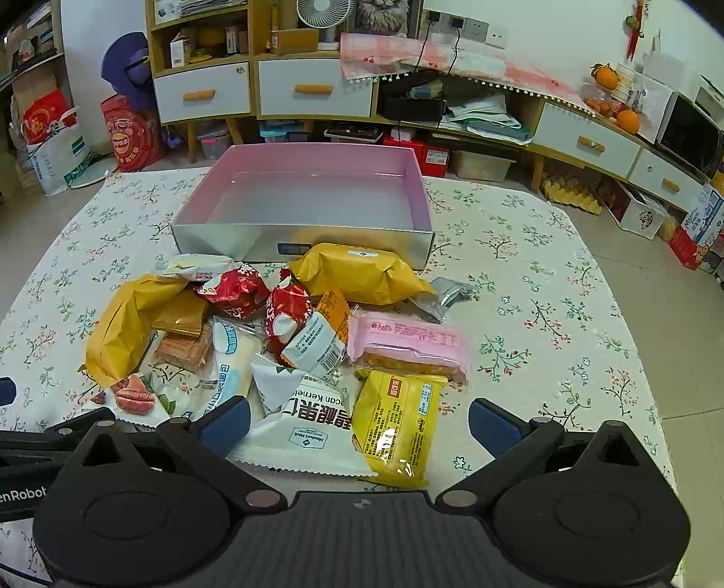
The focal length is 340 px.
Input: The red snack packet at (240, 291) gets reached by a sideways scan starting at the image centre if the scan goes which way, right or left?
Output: left
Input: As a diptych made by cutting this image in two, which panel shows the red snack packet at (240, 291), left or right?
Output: left
